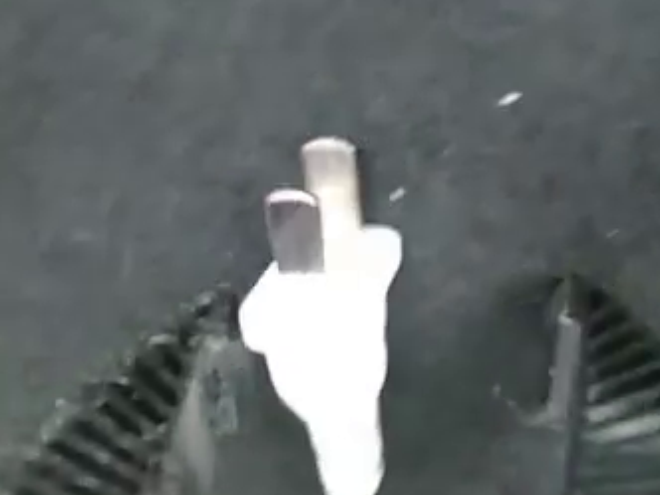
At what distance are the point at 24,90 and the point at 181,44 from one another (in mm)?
22

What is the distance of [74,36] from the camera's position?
0.112 m

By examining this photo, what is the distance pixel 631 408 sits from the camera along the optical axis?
0.329 feet

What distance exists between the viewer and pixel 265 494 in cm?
15.5

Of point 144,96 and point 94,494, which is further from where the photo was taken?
point 144,96

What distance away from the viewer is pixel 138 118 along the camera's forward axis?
0.118 metres

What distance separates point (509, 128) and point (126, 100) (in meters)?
0.050

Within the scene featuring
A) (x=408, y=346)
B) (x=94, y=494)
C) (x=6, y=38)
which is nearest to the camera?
(x=94, y=494)

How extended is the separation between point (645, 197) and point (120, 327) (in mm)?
78

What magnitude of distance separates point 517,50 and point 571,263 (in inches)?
1.29

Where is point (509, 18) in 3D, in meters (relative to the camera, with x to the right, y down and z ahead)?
(0.022, -0.027, 0.107)

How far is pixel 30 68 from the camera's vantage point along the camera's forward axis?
0.115 metres

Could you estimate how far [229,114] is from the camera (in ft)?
0.383

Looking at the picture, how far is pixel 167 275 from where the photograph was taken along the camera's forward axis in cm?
13.1

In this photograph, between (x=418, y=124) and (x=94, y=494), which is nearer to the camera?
(x=94, y=494)

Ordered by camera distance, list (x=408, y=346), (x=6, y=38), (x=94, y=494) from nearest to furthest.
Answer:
(x=94, y=494)
(x=6, y=38)
(x=408, y=346)

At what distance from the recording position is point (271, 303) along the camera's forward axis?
123 millimetres

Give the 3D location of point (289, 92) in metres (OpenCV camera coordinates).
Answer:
(-0.005, -0.020, 0.114)

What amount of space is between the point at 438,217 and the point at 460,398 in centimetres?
3.3

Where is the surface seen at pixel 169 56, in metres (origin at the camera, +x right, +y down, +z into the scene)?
(-0.020, -0.024, 0.113)

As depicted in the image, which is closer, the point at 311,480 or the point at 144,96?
the point at 144,96

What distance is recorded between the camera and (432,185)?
4.75 inches
